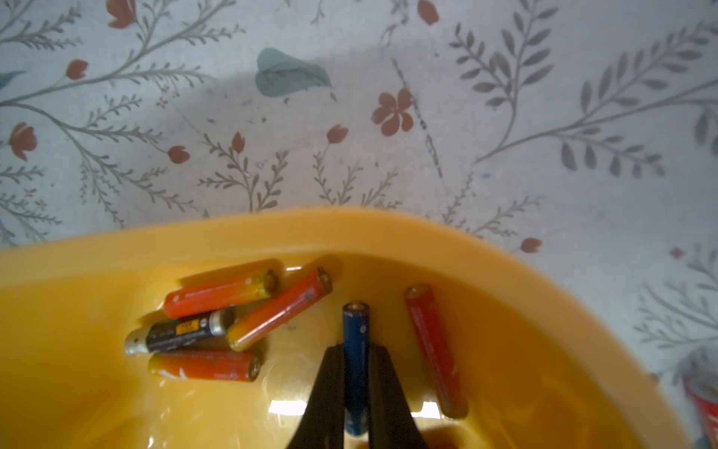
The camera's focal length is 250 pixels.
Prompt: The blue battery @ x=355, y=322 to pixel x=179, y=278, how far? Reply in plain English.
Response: Somewhere around 76 mm.

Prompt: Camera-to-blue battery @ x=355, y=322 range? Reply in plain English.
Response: 88 mm or so.

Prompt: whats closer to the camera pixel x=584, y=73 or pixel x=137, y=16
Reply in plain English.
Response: pixel x=584, y=73

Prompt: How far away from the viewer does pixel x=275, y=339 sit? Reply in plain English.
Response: Pixel x=275, y=339 sits about 103 mm away.

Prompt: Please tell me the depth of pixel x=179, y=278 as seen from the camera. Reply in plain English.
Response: The depth is 105 mm.

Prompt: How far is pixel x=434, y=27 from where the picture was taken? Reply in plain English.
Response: Roughly 96 mm.

